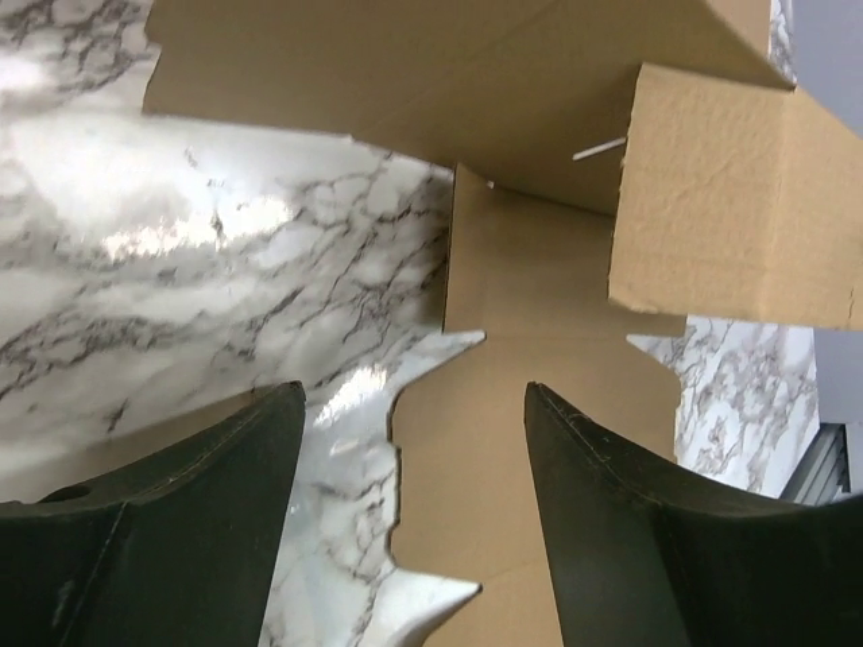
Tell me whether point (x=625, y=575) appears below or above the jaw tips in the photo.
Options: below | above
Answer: below
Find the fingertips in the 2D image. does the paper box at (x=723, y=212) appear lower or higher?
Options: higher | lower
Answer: higher
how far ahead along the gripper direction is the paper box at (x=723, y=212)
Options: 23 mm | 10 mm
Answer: 23 mm
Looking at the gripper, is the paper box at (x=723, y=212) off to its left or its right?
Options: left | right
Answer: right
